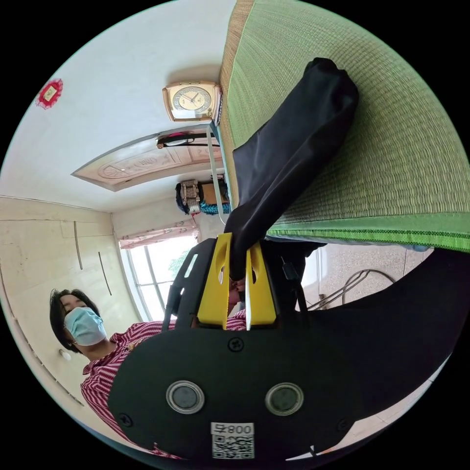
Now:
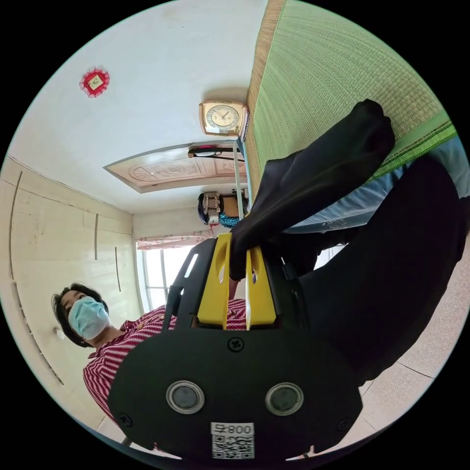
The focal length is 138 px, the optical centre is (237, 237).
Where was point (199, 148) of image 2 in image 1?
[169, 137]
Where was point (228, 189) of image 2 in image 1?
[206, 175]
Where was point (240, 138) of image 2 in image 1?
[214, 121]
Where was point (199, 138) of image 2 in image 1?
[167, 127]
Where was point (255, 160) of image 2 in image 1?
[230, 145]
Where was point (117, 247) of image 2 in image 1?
[100, 252]
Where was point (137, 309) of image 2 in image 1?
[131, 309]
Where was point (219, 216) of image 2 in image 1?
[200, 205]
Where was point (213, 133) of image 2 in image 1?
[182, 119]
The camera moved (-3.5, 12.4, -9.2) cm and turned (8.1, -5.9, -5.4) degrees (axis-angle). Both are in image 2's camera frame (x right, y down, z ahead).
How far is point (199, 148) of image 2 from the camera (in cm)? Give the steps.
Match in image 1: (169, 137)
Lens distortion: too large to triangulate
Estimated depth: about 130.0 cm
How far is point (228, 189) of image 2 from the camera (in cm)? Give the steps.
Match in image 1: (206, 175)
Lens distortion: too large to triangulate
Estimated depth: about 252.5 cm
